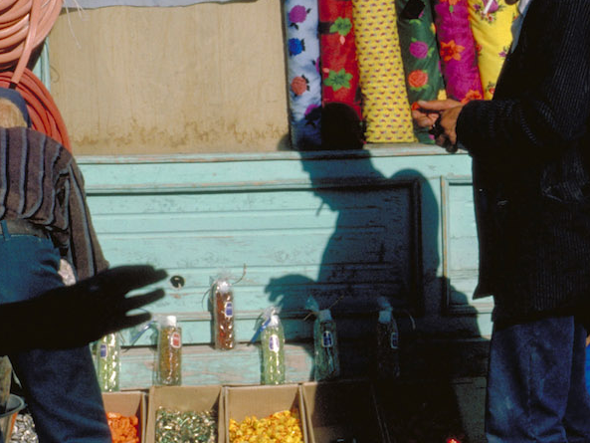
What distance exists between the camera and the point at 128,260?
5.59 meters

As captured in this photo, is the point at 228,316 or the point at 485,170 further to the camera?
the point at 228,316

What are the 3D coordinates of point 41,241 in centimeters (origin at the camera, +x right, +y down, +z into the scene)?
(-82, 7, 400)

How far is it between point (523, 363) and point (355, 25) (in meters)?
2.30

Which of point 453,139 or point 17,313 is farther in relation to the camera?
point 453,139

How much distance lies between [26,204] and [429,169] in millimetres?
2352

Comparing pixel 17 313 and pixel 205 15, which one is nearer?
pixel 17 313

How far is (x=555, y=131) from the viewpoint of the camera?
3843mm

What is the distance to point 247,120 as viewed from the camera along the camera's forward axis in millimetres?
5938

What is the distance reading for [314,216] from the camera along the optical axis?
577 cm

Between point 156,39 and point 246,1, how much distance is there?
0.46m

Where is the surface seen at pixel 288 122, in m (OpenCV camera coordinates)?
(-0.04, -0.47, 5.96)

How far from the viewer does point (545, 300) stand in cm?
392

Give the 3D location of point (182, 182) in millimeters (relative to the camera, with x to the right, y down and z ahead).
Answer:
(-514, -177, 5698)

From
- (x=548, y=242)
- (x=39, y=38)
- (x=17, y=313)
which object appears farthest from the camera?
(x=39, y=38)

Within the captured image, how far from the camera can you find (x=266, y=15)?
5.88m

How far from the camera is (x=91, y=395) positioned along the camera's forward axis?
4002 millimetres

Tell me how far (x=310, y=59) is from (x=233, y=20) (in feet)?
1.34

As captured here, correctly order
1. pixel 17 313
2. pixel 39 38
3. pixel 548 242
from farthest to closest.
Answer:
pixel 39 38 → pixel 548 242 → pixel 17 313

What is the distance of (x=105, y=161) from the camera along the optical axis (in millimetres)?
5658

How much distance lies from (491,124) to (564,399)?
879mm

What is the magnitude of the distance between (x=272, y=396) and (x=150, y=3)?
1893mm

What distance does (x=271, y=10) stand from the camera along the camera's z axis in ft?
19.3
